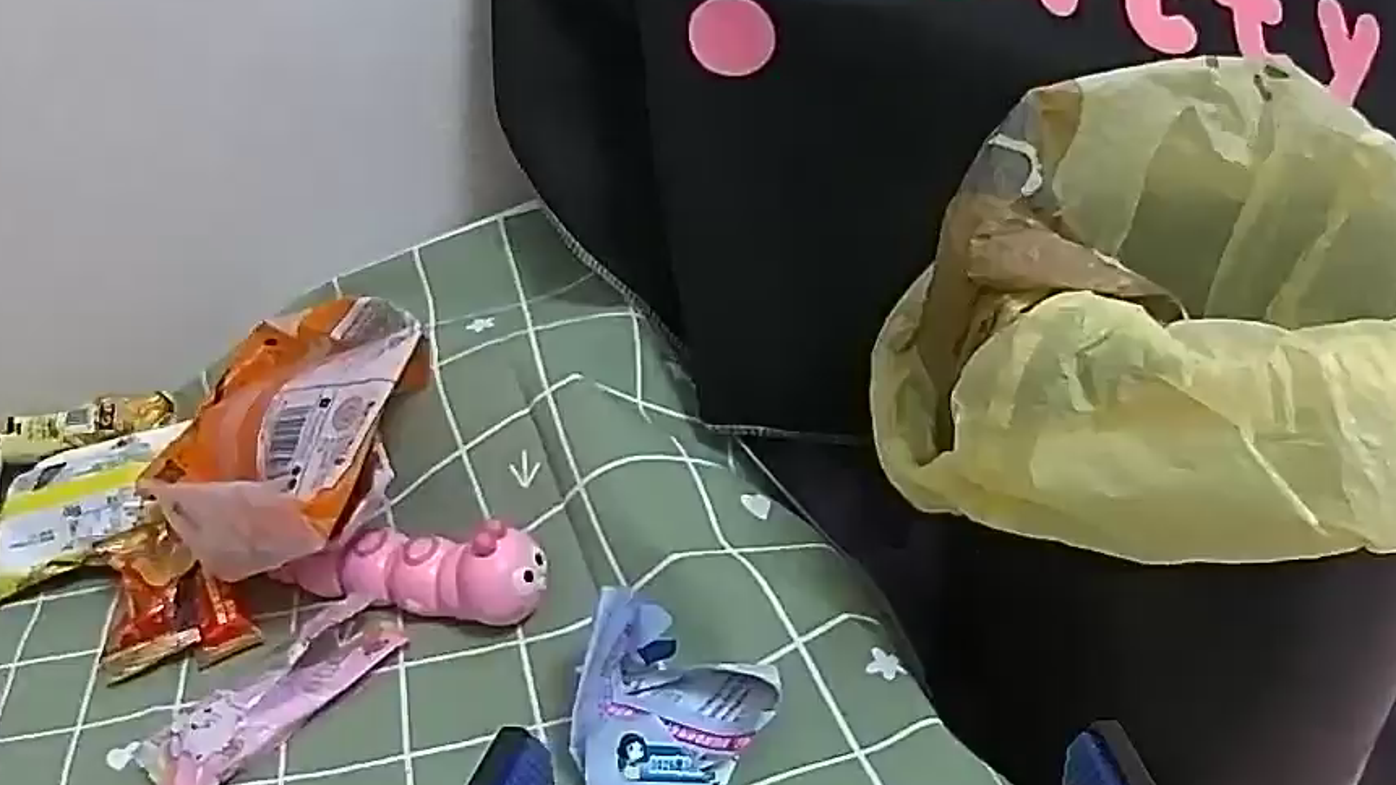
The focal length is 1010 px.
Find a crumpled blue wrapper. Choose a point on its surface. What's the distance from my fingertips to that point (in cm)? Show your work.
Where the fingertips would meet: pixel (814, 770), depth ≈ 12.9 cm
Crumpled blue wrapper: pixel (670, 712), depth ≈ 31.2 cm
Ahead = object depth - fingertip depth = 31.2 - 12.9 = 18.3 cm
Right of the fingertips ≈ -4.4 cm
Down from the fingertips ≈ 3.3 cm
Straight-line distance = sqrt(ahead^2 + right^2 + down^2) = sqrt(18.3^2 + (-4.4)^2 + 3.3^2) = 19.1 cm
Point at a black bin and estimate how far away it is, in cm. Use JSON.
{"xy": [1197, 688], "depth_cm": 33.6}
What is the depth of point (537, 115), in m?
0.442
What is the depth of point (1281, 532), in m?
0.232
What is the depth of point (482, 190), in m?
0.498
